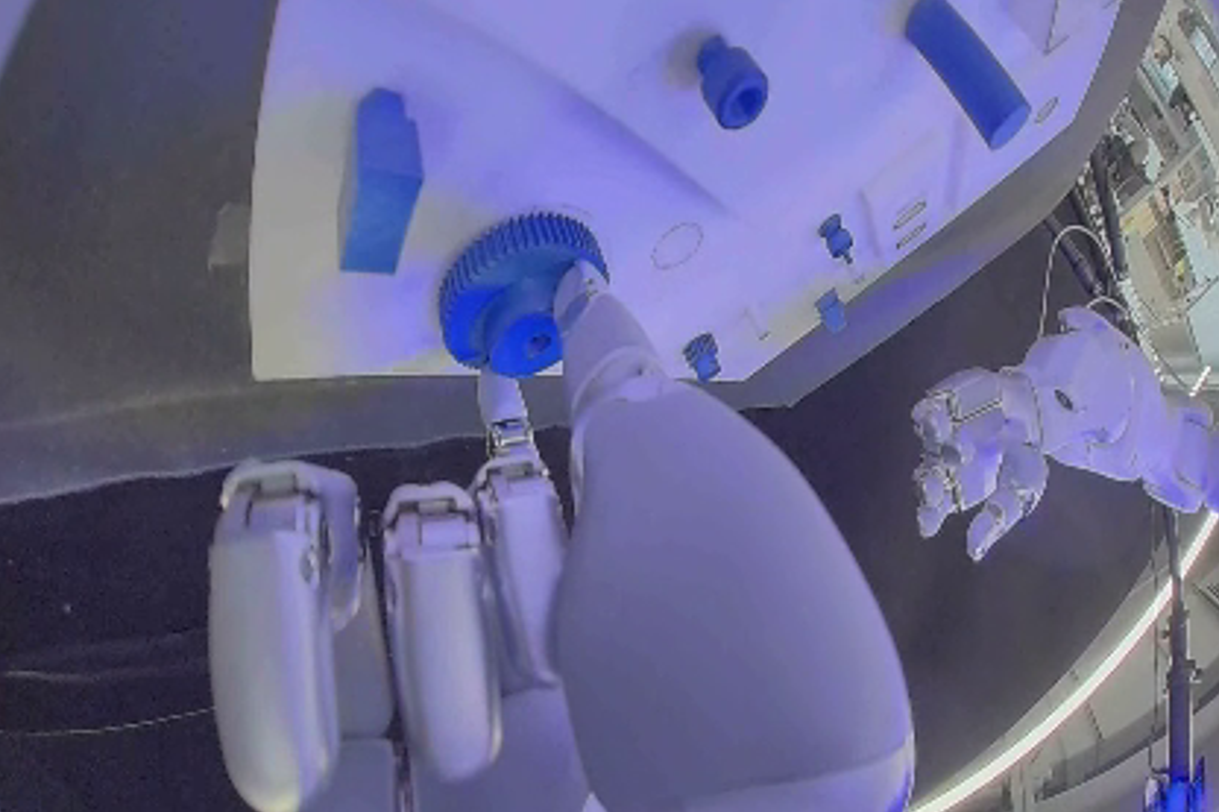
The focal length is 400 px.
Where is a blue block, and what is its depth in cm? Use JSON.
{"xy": [379, 177], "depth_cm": 5.4}
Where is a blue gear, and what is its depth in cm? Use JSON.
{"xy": [523, 300], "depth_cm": 11.8}
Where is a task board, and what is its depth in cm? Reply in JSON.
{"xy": [657, 4], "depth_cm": 5.9}
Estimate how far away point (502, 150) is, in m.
0.09
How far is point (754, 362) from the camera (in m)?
0.35
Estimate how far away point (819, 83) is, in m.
0.09
